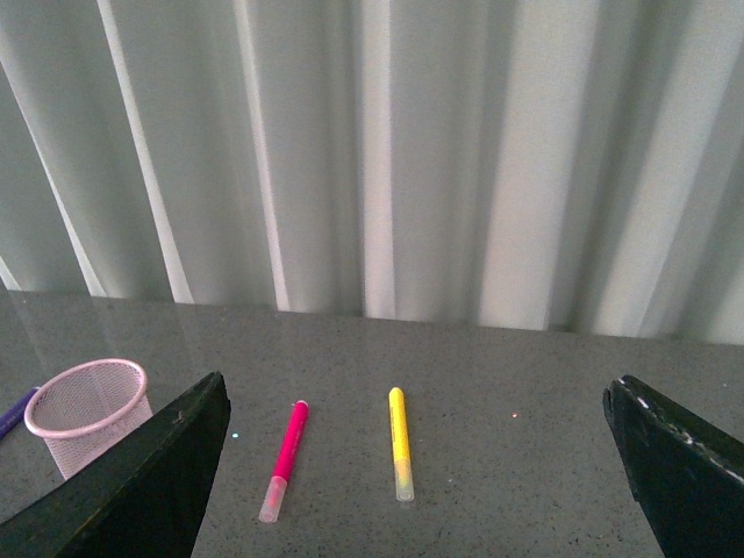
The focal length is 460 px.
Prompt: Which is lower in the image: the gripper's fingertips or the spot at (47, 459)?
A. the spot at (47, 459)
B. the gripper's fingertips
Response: A. the spot at (47, 459)

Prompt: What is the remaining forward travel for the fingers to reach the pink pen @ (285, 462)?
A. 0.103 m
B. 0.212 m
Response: B. 0.212 m

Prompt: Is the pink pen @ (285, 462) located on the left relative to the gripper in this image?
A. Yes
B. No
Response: A. Yes

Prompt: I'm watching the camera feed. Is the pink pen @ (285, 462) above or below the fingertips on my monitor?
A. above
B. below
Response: B. below

